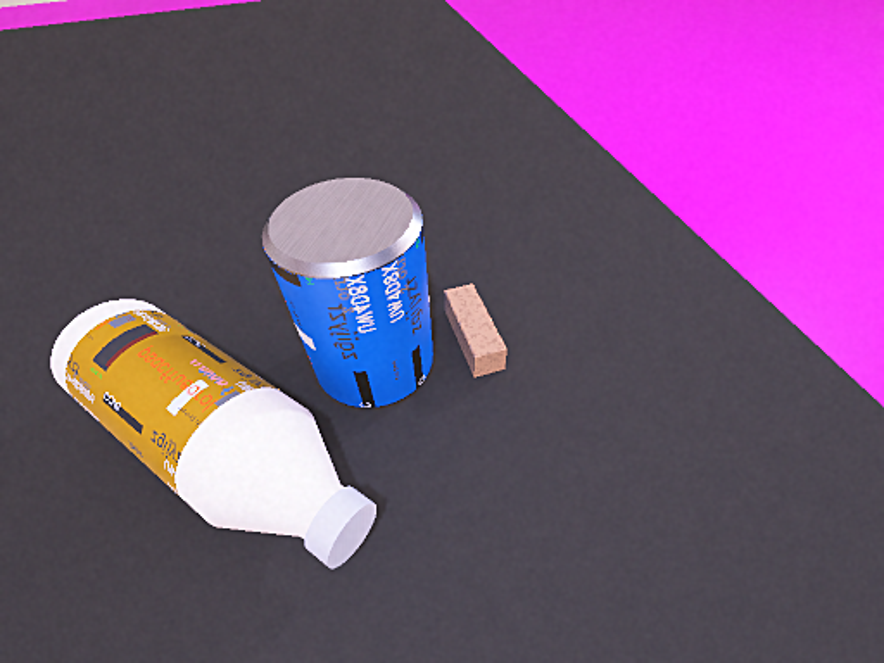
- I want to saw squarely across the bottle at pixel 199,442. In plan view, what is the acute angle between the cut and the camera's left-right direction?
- 53 degrees.
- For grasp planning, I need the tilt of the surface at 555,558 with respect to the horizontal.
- 0 degrees.
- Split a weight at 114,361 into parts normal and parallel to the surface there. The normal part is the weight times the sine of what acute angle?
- 74 degrees.
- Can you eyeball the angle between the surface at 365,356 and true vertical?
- 0 degrees.
